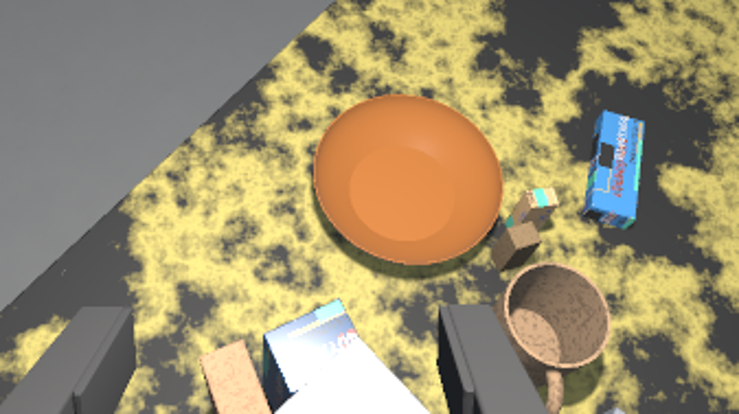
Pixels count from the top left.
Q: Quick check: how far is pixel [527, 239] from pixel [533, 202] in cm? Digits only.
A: 2.9
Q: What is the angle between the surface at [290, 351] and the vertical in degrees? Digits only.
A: 90
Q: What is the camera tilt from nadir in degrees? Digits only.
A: 27
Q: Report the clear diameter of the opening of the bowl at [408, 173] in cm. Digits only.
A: 15.1
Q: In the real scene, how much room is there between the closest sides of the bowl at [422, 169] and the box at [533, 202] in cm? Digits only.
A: 1.3
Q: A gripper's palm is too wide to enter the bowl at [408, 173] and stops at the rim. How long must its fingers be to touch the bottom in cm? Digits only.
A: 3.2
